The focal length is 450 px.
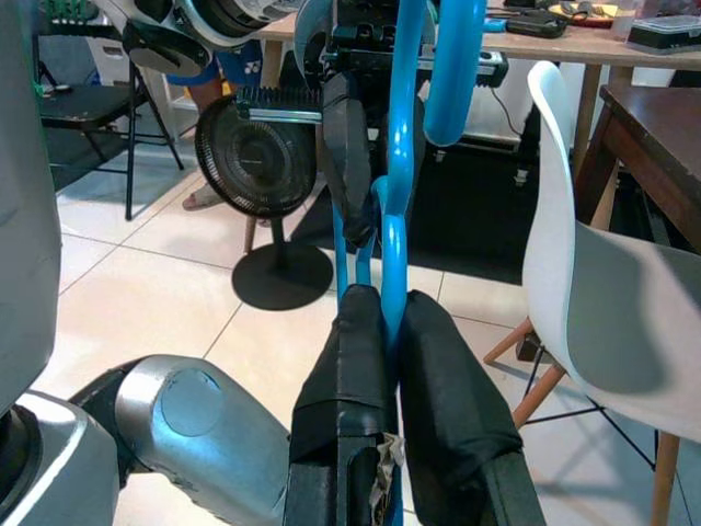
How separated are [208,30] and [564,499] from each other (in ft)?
3.35

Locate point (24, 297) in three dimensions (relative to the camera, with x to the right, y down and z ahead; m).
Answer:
(-0.152, 0.020, 0.207)

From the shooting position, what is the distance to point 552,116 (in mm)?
557

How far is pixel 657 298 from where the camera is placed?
2.504ft

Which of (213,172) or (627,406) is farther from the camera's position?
(213,172)

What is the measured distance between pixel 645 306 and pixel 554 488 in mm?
427

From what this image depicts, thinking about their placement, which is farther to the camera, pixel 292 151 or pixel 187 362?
pixel 292 151

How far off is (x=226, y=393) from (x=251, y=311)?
96.3cm

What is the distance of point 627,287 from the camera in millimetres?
785

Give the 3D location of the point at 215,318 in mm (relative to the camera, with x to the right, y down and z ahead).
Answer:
(-380, 176, 1247)

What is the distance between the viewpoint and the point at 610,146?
0.80m

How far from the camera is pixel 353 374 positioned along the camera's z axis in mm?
69

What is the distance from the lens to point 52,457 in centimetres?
25.3

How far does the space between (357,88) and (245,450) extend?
29.1 cm

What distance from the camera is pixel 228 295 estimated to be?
132.5 cm

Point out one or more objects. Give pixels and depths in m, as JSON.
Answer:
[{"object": "blue rod", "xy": [394, 252], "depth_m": 0.104}]

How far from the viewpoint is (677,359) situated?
67.2cm

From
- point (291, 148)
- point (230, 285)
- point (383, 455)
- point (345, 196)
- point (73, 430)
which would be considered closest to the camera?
point (383, 455)
